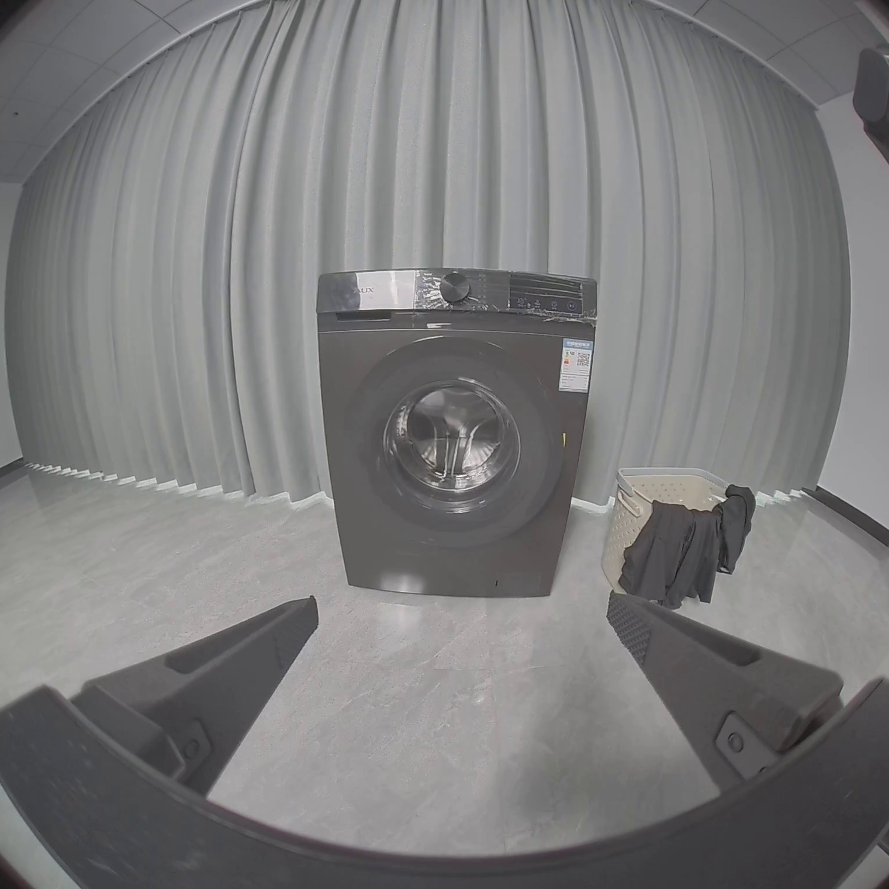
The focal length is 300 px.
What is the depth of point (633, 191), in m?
0.855
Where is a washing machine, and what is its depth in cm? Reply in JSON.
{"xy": [454, 379], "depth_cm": 59.3}
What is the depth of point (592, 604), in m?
0.785
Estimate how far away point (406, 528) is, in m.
0.694
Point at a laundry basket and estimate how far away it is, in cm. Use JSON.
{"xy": [692, 487], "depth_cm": 87.4}
